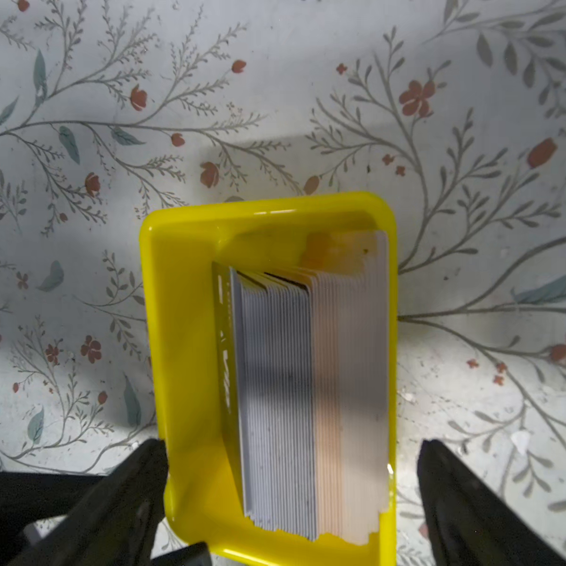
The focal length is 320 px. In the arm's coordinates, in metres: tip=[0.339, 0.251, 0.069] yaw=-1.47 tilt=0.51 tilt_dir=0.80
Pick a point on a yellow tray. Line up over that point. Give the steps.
Yellow tray: pixel (203, 517)
Spot straight below the gripper: (304, 432)
Error right in the image: about -0.048 m
Error up in the image: about -0.049 m
Image right, in the arm's axes = (cos(yaw), sin(yaw)) = (cos(-1.47), sin(-1.47)) = (0.101, -0.995)
Image up, in the arm's axes = (-sin(yaw), cos(yaw)) = (0.995, 0.101)
Move = error right * image right + error up * image up = -0.048 * (0.101, -0.995) + (-0.049) * (0.995, 0.101) = (-0.054, 0.043) m
Goal = tip + move = (0.339, 0.251) + (-0.054, 0.043) = (0.285, 0.294) m
Length of the move = sqrt((-0.054)^2 + 0.043^2) = 0.069 m
Lined up before moving (within 0.02 m)? 0.069 >= 0.02, so no
